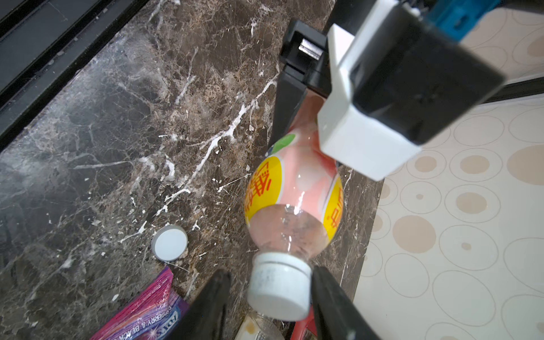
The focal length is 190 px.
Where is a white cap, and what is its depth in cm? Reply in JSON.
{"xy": [280, 281], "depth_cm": 8.4}
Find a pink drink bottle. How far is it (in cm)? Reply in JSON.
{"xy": [293, 203], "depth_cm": 10.0}
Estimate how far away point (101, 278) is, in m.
0.208
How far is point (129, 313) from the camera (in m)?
0.206
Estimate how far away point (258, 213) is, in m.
0.107
